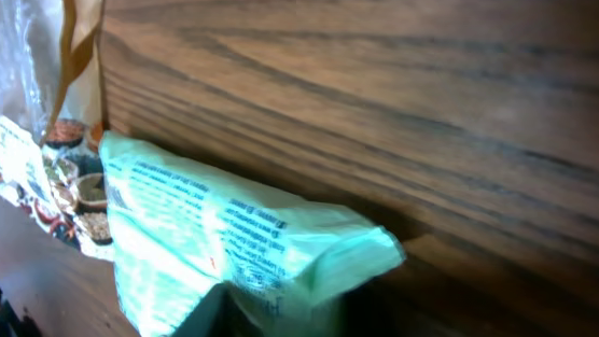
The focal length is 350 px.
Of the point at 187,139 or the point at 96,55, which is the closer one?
the point at 187,139

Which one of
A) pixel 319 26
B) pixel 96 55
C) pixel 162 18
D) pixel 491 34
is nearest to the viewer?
pixel 491 34

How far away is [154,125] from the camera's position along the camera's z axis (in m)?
0.137

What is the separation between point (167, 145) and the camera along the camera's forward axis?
0.134m

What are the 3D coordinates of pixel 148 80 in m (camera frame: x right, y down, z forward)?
(-0.058, -0.034, 0.132)

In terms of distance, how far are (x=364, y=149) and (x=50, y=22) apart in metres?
0.139

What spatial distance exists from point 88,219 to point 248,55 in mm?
126

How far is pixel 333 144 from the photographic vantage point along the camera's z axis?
0.087 m

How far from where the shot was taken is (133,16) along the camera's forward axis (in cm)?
13.0

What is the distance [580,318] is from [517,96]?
41 millimetres

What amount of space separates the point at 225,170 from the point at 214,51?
0.123 feet

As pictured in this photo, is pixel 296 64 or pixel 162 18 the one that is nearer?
pixel 296 64

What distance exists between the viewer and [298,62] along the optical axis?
88 millimetres

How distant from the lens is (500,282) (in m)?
0.069

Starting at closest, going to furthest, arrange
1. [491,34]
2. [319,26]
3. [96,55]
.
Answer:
1. [491,34]
2. [319,26]
3. [96,55]

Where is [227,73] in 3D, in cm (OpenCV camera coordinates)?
(-2.1, -2.8, 10.5)

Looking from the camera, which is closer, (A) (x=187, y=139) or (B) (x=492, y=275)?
(B) (x=492, y=275)

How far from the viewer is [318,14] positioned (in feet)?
0.268

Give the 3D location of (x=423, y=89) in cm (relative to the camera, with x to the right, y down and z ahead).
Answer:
(2.5, -1.6, 7.1)

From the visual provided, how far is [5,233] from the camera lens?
402 millimetres

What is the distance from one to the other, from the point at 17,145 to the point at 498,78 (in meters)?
0.197

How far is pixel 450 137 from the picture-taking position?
6.9 centimetres

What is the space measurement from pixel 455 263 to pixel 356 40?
0.053 metres
